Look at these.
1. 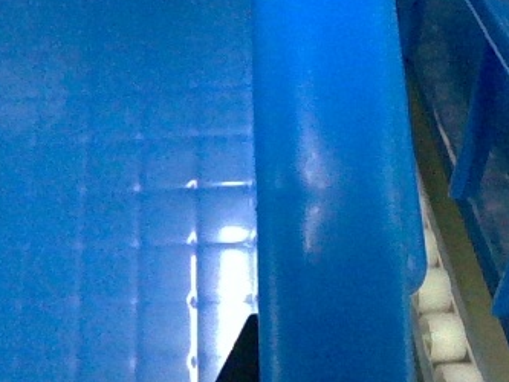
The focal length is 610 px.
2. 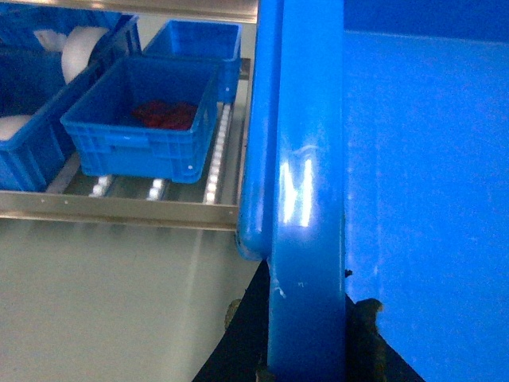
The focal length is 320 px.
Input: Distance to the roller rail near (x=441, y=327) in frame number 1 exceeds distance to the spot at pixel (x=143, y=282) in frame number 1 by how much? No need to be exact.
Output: ~0.14 m
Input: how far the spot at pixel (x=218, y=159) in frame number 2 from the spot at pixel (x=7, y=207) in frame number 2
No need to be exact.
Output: ~0.55 m
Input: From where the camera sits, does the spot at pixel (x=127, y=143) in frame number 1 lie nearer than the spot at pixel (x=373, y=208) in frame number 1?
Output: No
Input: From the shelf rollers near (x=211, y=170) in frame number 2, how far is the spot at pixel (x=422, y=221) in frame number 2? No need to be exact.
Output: ~0.74 m
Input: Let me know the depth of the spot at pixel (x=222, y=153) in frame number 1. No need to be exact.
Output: ~0.25 m
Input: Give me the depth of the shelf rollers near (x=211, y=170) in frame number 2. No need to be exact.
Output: ~0.92 m
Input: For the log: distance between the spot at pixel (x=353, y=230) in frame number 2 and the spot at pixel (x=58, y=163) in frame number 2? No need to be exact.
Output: ~0.87 m
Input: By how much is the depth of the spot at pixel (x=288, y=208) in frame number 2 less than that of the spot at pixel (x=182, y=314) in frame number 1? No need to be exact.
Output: 0.15 m
